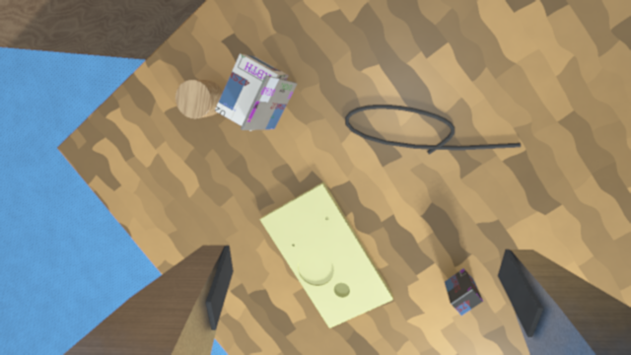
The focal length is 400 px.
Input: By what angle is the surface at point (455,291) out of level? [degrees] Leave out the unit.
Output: 90
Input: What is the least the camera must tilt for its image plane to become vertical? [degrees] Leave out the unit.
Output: 73
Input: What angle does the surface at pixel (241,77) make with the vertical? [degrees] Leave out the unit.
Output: 90
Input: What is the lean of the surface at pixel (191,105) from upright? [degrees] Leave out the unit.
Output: 90
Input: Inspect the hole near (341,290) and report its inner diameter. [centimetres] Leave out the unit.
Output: 2.3
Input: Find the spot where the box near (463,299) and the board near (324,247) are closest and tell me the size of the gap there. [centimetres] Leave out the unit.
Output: 7.3
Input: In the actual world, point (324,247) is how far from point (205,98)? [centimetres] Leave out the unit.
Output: 25.5
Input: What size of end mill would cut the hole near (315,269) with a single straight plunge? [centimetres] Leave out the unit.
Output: 5.2
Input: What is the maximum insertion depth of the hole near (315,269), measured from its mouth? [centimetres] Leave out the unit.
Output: 0.4
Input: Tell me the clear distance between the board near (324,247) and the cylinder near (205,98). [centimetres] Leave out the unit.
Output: 15.7
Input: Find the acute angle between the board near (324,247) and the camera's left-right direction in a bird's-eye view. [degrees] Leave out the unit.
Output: 58
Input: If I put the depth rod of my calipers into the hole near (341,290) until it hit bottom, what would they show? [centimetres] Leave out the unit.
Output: 1.1
